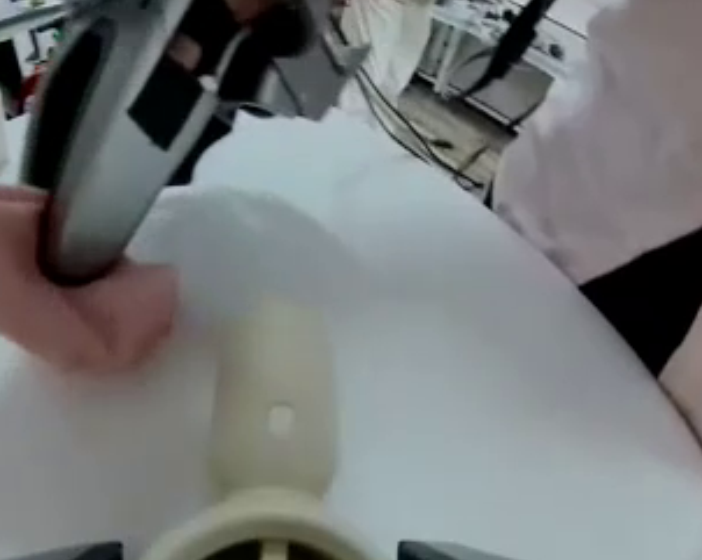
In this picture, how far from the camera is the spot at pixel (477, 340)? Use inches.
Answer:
7.0
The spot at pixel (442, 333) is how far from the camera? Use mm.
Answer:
172
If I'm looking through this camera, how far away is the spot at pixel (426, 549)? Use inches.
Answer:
3.3
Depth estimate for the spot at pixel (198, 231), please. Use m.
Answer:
0.173
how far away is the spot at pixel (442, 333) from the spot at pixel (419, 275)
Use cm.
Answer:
3.7
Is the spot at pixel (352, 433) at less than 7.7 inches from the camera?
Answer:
yes
